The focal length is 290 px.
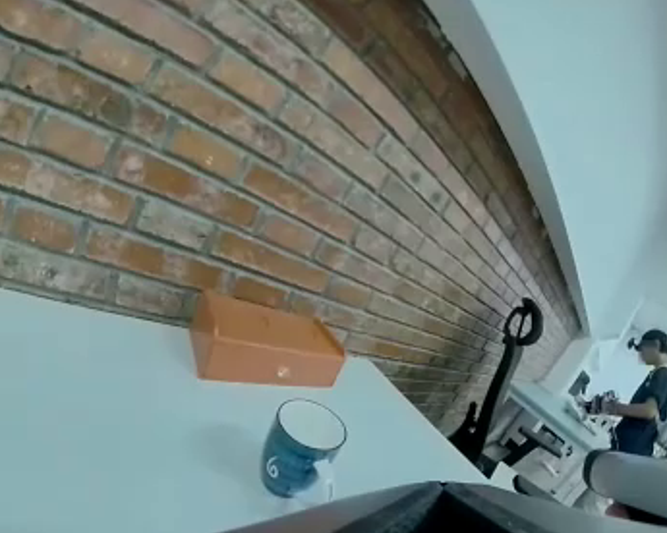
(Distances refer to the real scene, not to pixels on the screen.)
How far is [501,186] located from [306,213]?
0.570 metres

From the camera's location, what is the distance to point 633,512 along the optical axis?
0.187ft

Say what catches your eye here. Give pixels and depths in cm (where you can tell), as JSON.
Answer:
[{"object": "cup", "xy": [304, 447], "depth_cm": 23.9}, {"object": "person", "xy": [648, 396]}]

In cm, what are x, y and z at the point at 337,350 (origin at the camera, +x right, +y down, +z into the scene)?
(0.3, 15.4, 53.9)

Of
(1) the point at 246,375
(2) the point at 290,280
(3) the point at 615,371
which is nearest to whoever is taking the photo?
(1) the point at 246,375

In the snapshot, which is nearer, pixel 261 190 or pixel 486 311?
pixel 261 190

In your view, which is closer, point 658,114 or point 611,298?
point 658,114

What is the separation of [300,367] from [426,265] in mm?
432

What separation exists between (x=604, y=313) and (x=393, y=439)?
2.509 meters

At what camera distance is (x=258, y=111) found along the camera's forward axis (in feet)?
1.496

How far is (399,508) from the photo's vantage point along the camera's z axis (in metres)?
0.068

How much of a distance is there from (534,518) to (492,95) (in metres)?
0.703

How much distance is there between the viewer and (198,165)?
447 millimetres

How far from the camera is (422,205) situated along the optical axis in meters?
0.662

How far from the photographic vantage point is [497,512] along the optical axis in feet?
0.183

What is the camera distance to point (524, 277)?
1035 millimetres

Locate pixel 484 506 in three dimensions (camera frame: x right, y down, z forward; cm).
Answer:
(4.2, 7.3, 6.1)

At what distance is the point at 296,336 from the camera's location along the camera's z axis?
521 millimetres
